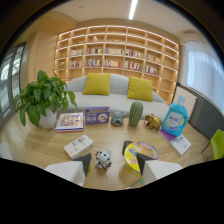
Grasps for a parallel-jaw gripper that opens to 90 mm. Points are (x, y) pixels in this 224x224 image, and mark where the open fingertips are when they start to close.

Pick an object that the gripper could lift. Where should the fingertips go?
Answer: [[98, 149], [114, 163]]

